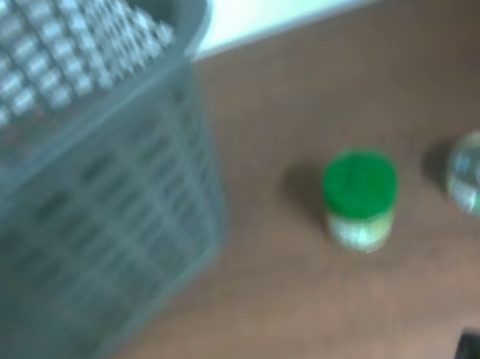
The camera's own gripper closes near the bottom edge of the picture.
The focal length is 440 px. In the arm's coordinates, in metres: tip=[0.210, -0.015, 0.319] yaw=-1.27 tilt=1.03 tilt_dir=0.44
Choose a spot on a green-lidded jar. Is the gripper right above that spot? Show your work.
Green-lidded jar: at (360, 180)
Where the gripper would land: below the image
Offset right in the image ~ 0.062 m
Offset up in the image ~ 0.210 m
Image right, in the arm's axes = (cos(yaw), sin(yaw)) = (cos(-1.27), sin(-1.27)) = (0.296, -0.955)
Image up, in the arm's axes = (-sin(yaw), cos(yaw)) = (0.955, 0.296)
Move = offset right * image right + offset up * image up = 0.062 * (0.296, -0.955) + 0.210 * (0.955, 0.296) = (0.219, 0.003) m
New position = tip + move = (0.210, -0.015) + (0.219, 0.003) = (0.429, -0.012) m
Distance to move = sqrt(0.219**2 + 0.003**2) = 0.219 m
Lined up (within 0.02 m)? 0.219 >= 0.02, so no
